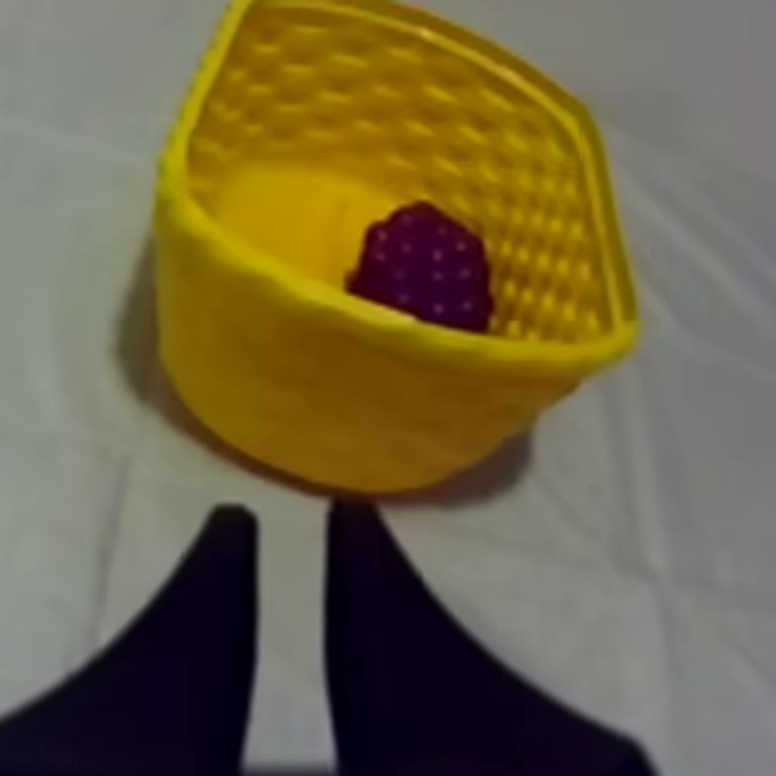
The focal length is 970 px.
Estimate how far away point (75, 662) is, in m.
0.289
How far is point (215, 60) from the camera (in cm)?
35.2
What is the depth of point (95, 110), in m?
0.481
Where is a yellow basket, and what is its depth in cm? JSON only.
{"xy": [359, 105], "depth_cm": 47.2}
